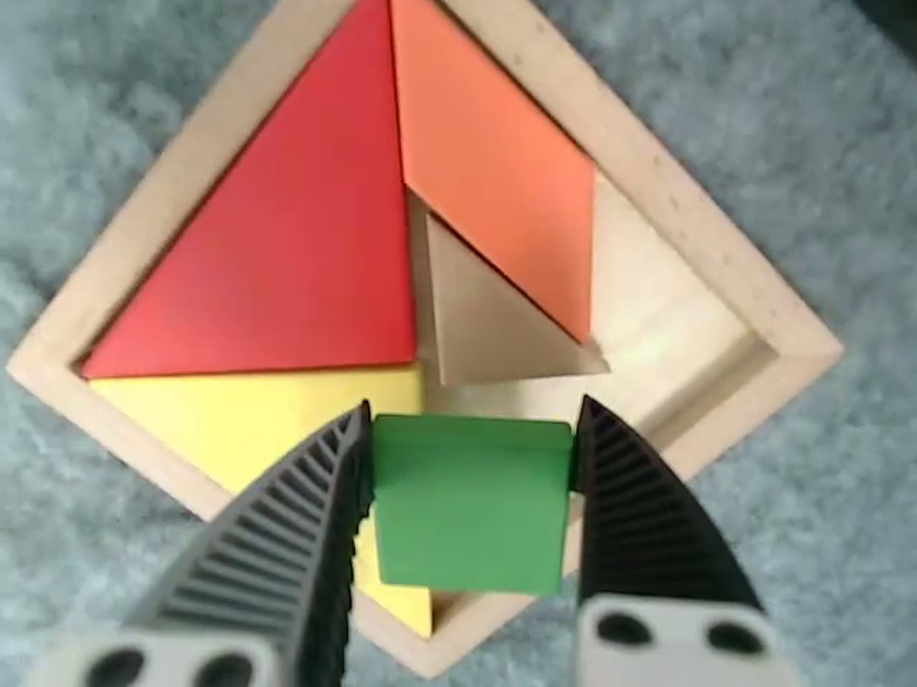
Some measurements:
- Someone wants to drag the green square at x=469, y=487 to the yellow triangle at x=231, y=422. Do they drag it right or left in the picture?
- Left.
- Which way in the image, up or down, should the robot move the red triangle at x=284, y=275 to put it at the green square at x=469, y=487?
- Down.
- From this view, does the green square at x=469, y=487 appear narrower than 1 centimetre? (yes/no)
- No.
